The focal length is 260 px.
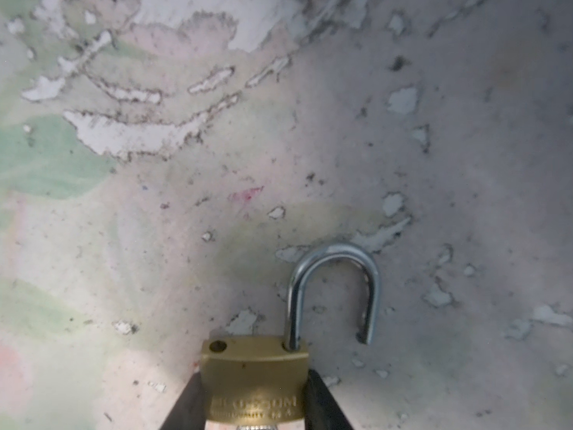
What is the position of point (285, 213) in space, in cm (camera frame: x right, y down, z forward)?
(-0.1, 0.0, 7.9)

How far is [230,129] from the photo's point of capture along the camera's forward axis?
0.235 ft

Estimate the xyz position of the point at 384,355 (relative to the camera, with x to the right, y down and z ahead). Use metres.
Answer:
(0.034, 0.046, 0.094)

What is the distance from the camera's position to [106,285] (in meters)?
0.079

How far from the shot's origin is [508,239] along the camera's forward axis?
8.7 cm

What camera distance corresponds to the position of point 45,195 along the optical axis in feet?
0.231

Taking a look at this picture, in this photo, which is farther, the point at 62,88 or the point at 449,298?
the point at 449,298

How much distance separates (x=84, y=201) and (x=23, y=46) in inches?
1.54

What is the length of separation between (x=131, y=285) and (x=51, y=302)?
0.099 feet

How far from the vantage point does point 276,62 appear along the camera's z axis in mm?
69

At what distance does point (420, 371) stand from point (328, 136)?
84 millimetres

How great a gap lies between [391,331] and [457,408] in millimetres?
43

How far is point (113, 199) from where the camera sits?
0.073 m

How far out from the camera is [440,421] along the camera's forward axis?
0.104 metres

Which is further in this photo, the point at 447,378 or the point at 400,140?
the point at 447,378

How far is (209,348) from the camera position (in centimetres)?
8.2

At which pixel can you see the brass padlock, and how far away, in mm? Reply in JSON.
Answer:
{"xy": [253, 363], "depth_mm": 80}
